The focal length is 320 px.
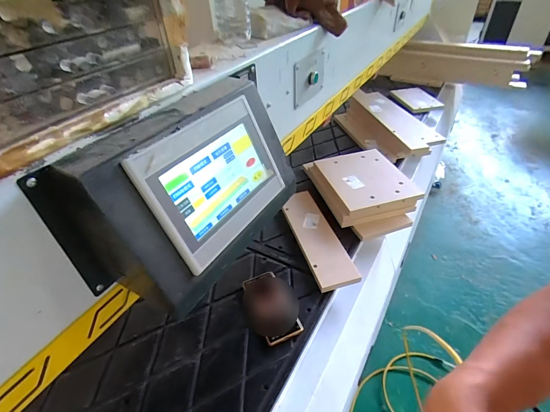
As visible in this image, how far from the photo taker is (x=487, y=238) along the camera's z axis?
6.297ft

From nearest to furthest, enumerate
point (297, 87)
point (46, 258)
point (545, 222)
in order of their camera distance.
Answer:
point (46, 258) → point (297, 87) → point (545, 222)

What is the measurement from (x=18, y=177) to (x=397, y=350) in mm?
1552

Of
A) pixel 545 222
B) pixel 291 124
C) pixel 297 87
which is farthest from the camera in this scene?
pixel 545 222

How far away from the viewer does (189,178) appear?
364 millimetres

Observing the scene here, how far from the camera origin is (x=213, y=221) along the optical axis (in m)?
0.387

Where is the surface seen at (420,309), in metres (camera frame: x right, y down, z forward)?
(0.743, 0.529, 1.611)

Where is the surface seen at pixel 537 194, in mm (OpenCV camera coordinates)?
(1850, -81, 2226)

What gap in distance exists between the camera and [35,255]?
12.62 inches

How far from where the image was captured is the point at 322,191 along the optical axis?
3.126 ft

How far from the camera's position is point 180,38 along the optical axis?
0.387 meters

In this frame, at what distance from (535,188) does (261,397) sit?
8.593ft

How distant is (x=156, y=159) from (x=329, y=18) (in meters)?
0.572

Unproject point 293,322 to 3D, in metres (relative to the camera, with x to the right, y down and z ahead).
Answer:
(0.038, 0.241, 0.651)

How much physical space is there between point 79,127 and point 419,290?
1736 millimetres

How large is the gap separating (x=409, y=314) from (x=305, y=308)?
3.773ft

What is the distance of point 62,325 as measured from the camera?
14.40 inches

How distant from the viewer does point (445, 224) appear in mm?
2030

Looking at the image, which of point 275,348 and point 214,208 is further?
point 275,348

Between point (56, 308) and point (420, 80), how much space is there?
187.3cm

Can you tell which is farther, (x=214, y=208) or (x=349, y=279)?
(x=349, y=279)

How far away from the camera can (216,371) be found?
587 millimetres

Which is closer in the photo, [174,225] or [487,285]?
[174,225]
